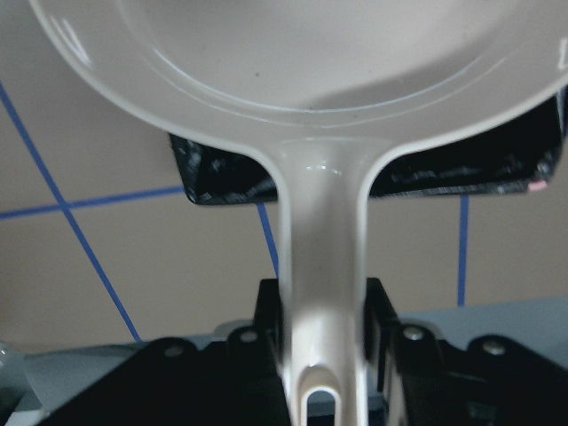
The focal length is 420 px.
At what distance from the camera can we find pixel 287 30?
0.19 meters

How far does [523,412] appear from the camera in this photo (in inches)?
3.42

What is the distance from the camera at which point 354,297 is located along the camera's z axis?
0.15 metres

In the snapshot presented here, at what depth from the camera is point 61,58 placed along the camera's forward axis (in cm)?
39.6

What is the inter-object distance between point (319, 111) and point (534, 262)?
46.3cm

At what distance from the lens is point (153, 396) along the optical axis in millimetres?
90

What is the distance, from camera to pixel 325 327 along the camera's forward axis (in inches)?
5.86

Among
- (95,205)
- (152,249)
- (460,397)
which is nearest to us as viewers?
(460,397)

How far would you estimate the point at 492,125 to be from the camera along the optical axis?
0.15 metres

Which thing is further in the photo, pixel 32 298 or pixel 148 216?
pixel 32 298

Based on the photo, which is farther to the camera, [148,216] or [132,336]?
[132,336]

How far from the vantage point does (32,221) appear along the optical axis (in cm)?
50.0

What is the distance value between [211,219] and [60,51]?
1.173ft

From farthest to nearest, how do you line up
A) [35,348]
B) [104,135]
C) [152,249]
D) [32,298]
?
1. [35,348]
2. [32,298]
3. [152,249]
4. [104,135]

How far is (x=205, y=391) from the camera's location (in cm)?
9.1

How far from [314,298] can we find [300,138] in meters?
0.06

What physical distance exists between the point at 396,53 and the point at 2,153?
445 mm

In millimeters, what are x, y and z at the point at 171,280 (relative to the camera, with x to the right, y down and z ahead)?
(-157, 91, 548)

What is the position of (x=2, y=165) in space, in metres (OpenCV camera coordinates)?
(-0.319, -0.050, 0.457)

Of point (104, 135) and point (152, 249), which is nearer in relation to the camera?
point (104, 135)

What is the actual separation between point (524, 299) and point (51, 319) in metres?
0.66

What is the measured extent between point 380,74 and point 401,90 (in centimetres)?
1.3

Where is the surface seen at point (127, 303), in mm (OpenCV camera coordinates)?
(-226, 128, 573)
